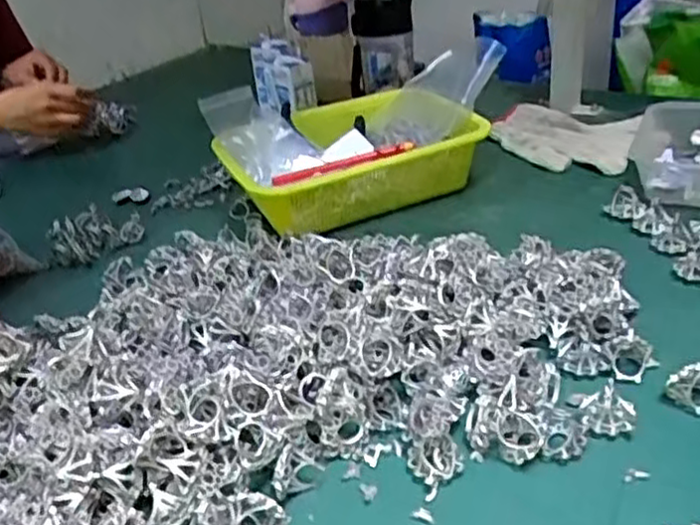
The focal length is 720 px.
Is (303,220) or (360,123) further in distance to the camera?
(360,123)

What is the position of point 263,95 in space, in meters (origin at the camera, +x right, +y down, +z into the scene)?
(-0.124, -0.239, 1.040)

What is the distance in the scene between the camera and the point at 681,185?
705 mm

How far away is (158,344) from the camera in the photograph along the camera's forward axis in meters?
0.566

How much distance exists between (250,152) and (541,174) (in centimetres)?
33.5

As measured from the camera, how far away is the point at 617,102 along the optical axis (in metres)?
1.006

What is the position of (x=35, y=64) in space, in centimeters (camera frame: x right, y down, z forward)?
(-50.2, -31.6, 115.4)

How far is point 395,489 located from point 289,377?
0.106 meters

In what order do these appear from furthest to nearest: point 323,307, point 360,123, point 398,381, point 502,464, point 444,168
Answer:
1. point 360,123
2. point 444,168
3. point 323,307
4. point 398,381
5. point 502,464

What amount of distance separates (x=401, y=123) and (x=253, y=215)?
22.3 centimetres

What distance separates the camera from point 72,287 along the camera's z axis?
74.9 centimetres

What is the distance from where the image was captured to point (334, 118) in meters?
0.901

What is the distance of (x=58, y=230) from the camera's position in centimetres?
80.3

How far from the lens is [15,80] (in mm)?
1157

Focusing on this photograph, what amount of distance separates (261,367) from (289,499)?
9.1 centimetres

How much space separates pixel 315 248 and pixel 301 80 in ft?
1.307

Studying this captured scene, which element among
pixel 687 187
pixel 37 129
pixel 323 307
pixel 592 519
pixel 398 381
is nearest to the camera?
pixel 592 519

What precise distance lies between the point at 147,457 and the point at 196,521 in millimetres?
49

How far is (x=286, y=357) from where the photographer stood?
0.497 m

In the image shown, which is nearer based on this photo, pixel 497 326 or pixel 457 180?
pixel 497 326

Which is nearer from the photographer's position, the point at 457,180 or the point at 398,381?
the point at 398,381

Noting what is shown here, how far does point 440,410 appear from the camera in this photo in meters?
0.465

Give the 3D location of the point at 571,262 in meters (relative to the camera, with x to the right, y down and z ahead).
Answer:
(0.179, 0.000, 0.585)
